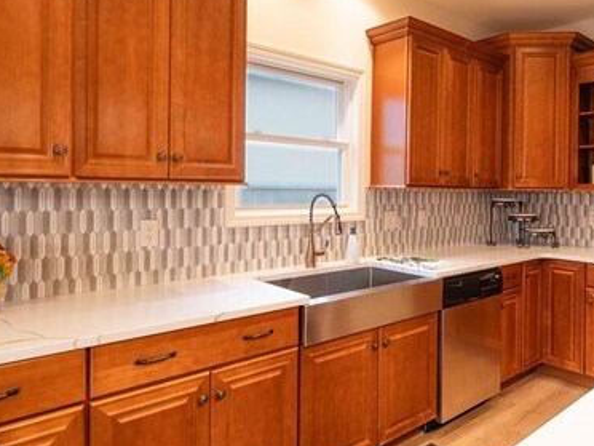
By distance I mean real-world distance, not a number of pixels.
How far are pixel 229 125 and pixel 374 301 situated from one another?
3.47 feet

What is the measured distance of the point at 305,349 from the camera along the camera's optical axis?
81.1 inches

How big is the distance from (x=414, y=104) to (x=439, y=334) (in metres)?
1.37

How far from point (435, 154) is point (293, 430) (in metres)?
1.83

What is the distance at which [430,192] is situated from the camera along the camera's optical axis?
135 inches

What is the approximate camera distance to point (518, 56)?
3.30 meters

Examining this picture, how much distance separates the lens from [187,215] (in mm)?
2339

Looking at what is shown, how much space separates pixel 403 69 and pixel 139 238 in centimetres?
179

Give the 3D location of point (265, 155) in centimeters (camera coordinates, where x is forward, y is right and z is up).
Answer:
(270, -17, 39)

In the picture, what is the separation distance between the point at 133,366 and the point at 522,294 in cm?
254

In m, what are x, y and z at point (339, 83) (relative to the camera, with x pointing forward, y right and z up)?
(2.97, 0.28, 0.90)

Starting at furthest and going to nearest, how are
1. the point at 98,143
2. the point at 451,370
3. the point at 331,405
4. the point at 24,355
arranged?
the point at 451,370
the point at 331,405
the point at 98,143
the point at 24,355

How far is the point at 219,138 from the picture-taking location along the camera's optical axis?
2.06m

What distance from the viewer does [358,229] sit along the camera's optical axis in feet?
9.87

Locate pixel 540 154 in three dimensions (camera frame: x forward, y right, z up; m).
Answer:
(3.33, 1.84, 0.52)

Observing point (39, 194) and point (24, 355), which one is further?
point (39, 194)

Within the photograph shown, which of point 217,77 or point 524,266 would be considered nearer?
point 217,77

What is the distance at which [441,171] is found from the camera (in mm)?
2985

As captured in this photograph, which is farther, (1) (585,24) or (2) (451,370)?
(1) (585,24)

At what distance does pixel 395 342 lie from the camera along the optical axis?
2.39m

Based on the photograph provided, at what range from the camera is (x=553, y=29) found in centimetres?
371

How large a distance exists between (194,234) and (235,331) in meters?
0.69

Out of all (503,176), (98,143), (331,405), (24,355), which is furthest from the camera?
(503,176)
